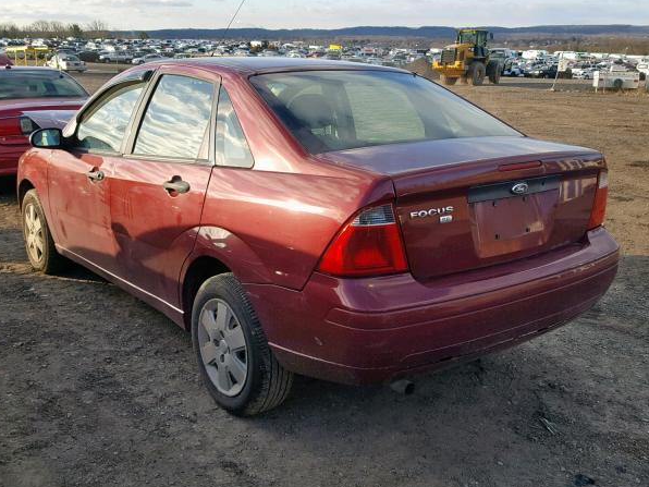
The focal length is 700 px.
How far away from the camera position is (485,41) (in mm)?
38544

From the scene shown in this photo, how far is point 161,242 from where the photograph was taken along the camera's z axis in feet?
12.2

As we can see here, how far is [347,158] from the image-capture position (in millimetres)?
2982

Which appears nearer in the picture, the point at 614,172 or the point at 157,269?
the point at 157,269

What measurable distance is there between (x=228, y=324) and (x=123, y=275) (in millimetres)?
1222

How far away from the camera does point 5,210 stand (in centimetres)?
790

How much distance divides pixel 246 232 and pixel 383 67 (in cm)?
175

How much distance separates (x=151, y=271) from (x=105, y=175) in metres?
0.72

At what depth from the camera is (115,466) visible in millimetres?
2990

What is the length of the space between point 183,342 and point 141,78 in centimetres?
162

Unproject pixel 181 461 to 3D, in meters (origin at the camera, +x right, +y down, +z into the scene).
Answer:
(-0.62, 0.95, 3.04)

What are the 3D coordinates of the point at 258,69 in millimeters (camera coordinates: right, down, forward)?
(-348, -921, 3696)

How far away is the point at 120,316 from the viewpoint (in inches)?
186

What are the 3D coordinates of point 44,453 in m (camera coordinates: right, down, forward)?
(-1.24, 0.93, 3.08)

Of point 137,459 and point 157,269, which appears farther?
point 157,269

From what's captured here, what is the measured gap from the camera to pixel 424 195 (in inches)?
108

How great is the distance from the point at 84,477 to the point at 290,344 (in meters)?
1.02

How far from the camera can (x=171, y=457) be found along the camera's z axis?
10.1ft

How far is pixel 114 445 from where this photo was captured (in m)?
3.15

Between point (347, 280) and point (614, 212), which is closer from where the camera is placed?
point (347, 280)

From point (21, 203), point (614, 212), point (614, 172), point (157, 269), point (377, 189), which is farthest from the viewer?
point (614, 172)

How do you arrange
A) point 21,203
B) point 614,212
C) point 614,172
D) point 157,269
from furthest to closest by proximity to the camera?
point 614,172 > point 614,212 > point 21,203 > point 157,269

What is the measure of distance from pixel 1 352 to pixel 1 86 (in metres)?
5.74
